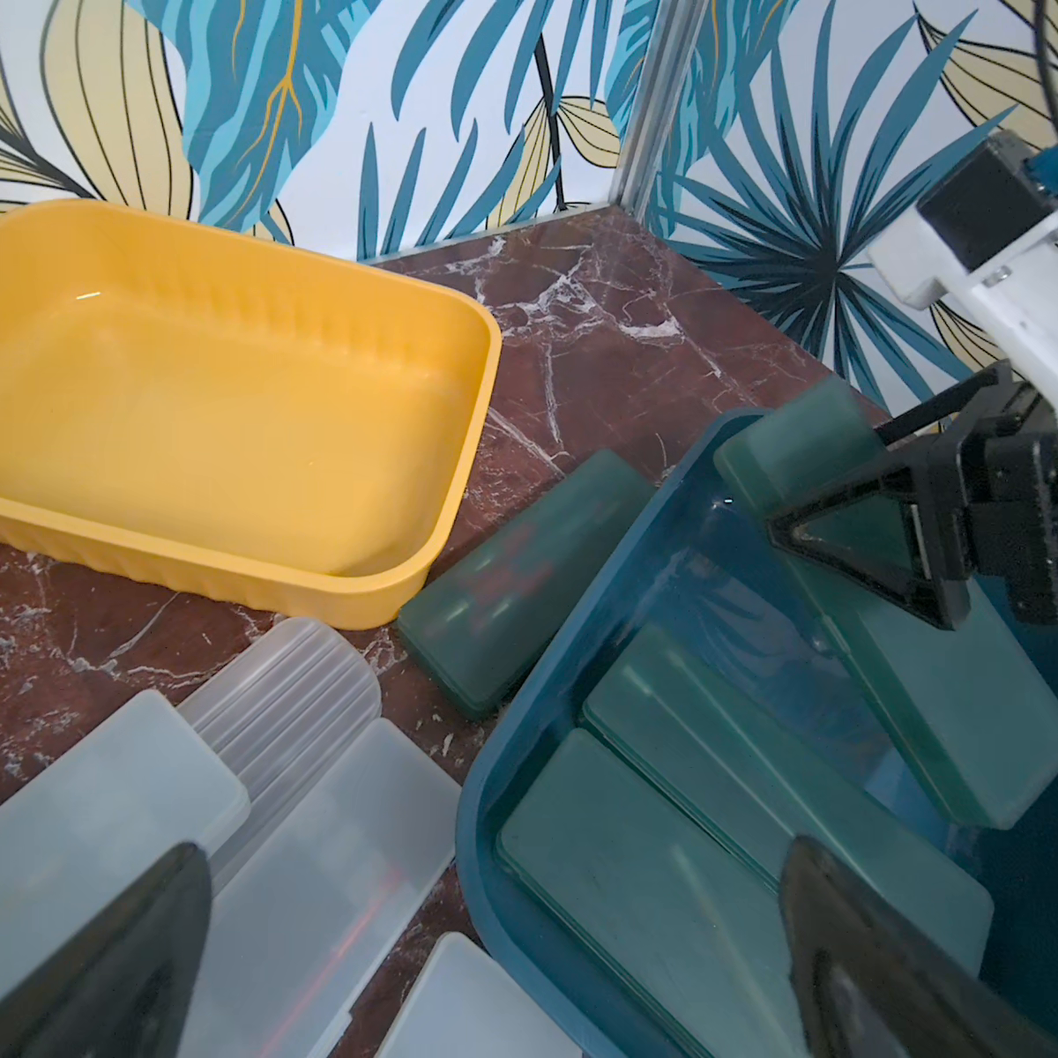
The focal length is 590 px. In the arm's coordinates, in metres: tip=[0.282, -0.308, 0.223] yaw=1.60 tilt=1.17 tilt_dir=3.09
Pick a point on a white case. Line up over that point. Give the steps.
White case: at (316, 878)
Where the gripper would land: (407, 977)
Gap right in the picture ~ -0.044 m
Gap up in the picture ~ 0.031 m
Picture right, in the arm's axes = (cos(yaw), sin(yaw)) = (cos(1.60), sin(1.60)) = (-0.029, 1.000)
Picture up, in the arm's axes = (-sin(yaw), cos(yaw)) = (-1.000, -0.029)
Move = gap right * picture right + gap up * picture up = -0.044 * (-0.029, 1.000) + 0.031 * (-1.000, -0.029) = (-0.030, -0.045) m
New position = tip + move = (0.282, -0.308) + (-0.030, -0.045) = (0.252, -0.353) m
Length of the move = sqrt((-0.030)**2 + (-0.045)**2) = 0.054 m
Lined up already (within 0.02 m)? 0.054 >= 0.02, so no
